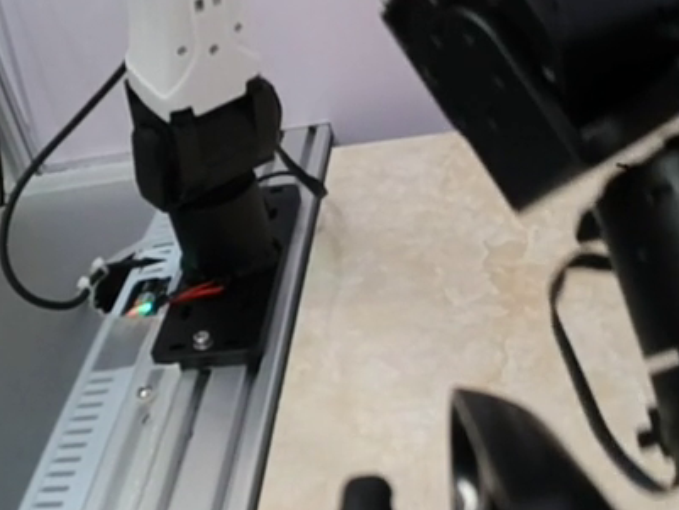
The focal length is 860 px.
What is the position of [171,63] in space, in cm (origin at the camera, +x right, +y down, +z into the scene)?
(-8.9, -10.2, 45.1)

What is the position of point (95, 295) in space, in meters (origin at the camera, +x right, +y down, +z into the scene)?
(-0.171, 0.028, 0.593)

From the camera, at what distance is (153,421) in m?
0.47

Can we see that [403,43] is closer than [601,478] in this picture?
Yes

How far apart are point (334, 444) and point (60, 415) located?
0.17 metres

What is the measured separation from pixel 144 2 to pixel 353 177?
0.27 m

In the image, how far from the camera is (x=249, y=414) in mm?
465

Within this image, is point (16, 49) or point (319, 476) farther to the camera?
point (16, 49)

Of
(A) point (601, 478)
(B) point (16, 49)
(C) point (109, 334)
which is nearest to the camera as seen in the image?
(A) point (601, 478)

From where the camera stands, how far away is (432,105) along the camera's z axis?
0.75 metres

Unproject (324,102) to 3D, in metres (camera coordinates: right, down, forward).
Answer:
(-0.013, -0.135, 0.760)

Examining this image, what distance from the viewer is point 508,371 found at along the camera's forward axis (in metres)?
0.46

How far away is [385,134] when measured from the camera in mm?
769

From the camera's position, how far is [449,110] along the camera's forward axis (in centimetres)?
23.5

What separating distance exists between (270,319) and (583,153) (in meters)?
0.34

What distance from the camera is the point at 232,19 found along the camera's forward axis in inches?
17.74

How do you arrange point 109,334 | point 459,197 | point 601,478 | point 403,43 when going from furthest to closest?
point 459,197
point 109,334
point 601,478
point 403,43

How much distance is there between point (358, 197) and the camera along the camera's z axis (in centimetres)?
64.4

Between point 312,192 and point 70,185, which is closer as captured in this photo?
point 312,192

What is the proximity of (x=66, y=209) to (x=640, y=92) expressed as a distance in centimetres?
59.4

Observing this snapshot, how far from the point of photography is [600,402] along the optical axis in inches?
16.65

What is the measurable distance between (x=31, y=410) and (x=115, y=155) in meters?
0.34

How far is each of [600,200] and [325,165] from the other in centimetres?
49.3
